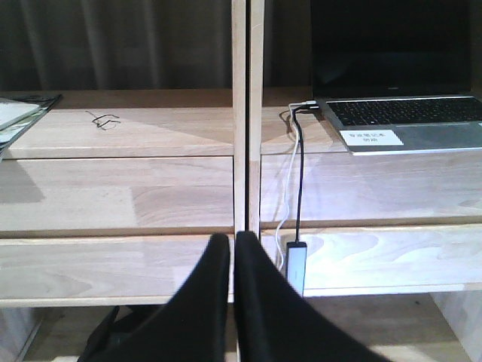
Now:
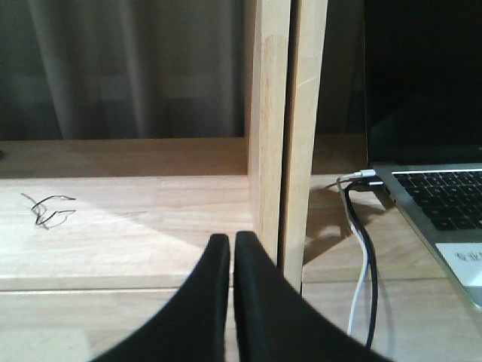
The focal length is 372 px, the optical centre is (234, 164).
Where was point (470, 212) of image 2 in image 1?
[367, 118]
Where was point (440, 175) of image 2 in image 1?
[357, 102]
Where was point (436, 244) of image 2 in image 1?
[340, 131]
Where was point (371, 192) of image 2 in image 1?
[311, 114]
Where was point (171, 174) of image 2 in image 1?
[180, 107]
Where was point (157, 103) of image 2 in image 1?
[168, 66]
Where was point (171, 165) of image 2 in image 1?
[180, 102]
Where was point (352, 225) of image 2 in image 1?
[293, 125]
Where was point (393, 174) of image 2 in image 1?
[326, 102]
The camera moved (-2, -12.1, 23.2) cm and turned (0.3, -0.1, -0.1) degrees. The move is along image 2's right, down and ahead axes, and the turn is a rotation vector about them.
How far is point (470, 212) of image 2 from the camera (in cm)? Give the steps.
Match in image 1: (367, 118)
Lens distortion: small
Without the rotation = (367, 118) rotated by (-0.3, 0.1, 0.1) degrees = (368, 120)
Parallax in x = 368 - 470 = -102 px
Pixels from centre = 368 - 234 = 134 px
Depth = (focal length * move right - pixels from centre * move ahead) / parallax = (372 * (-2) - 134 * 23.2) / (-102) = (-744 - 3108.8) / (-102) = -3852.8 / (-102) = 37.8 cm
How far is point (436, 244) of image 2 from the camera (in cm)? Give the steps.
Match in image 1: (340, 131)
Lens distortion: small
Without the rotation = (340, 131) rotated by (-0.3, 0.1, 0.1) degrees = (341, 133)
Parallax in y = 133 - 244 = -111 px
Pixels from centre = 133 - 164 = -31 px
Depth = (focal length * move down - pixels from centre * move ahead) / parallax = (372 * (-12.1) - (-31) * 23.2) / (-111) = (-4501.2 - (-719.2)) / (-111) = -3782 / (-111) = 34.1 cm
